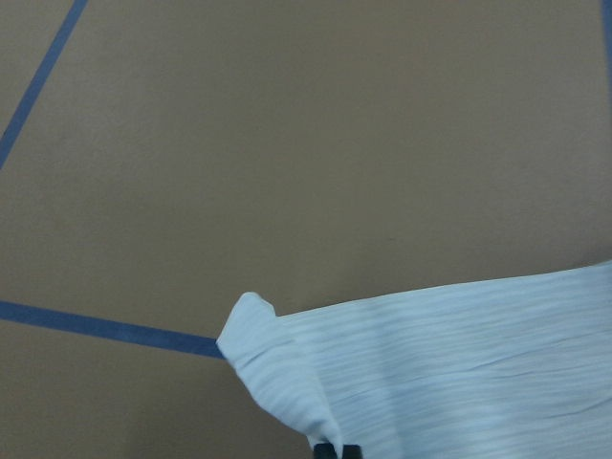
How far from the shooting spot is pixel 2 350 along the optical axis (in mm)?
238

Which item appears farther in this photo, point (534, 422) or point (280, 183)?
point (280, 183)

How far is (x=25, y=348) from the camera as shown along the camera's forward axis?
0.782ft

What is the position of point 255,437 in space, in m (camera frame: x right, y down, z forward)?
(-0.025, 0.102, 0.221)

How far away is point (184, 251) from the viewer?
258mm

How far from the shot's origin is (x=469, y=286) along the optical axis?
0.25 meters

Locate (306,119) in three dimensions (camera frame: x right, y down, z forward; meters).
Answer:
(0.000, -0.074, 0.293)

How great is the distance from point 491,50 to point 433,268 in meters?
0.17

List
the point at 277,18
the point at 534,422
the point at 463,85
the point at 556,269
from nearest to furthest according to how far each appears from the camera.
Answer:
1. the point at 534,422
2. the point at 556,269
3. the point at 463,85
4. the point at 277,18

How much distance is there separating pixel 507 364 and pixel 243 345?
136mm

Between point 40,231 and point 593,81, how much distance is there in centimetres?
37.1

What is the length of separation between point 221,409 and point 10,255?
154 millimetres

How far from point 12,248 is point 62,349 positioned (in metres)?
0.07

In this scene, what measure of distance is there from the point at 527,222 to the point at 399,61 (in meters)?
0.14

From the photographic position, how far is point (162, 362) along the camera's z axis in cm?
23.5

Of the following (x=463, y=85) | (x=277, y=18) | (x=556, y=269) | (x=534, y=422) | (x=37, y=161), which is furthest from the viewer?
(x=277, y=18)

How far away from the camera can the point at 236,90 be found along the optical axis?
30.2 cm

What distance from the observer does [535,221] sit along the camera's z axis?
26.4 centimetres

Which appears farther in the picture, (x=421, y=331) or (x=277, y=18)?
(x=277, y=18)

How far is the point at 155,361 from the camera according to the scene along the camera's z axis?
235mm

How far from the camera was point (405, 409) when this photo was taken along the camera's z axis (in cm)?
22.1

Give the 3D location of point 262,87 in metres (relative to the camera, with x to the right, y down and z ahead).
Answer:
(-0.030, -0.098, 0.303)

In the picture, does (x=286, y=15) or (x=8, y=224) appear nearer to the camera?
(x=8, y=224)
